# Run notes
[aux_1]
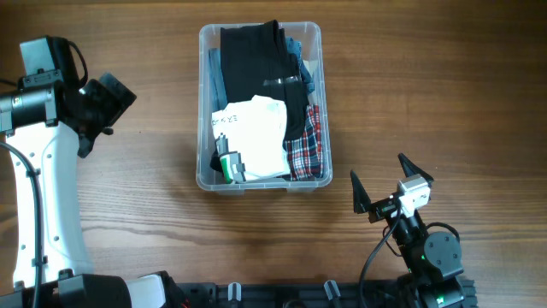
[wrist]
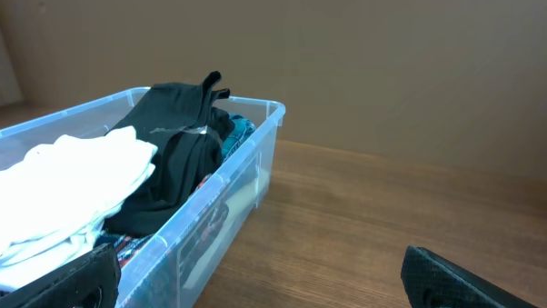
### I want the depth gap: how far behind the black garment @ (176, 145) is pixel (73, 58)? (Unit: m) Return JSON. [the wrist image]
{"estimate_m": 0.433}

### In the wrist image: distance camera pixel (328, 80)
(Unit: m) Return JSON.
{"estimate_m": 0.579}

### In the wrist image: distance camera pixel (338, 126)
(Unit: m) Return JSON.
{"estimate_m": 0.614}

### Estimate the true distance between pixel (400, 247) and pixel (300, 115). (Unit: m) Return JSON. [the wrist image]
{"estimate_m": 0.339}

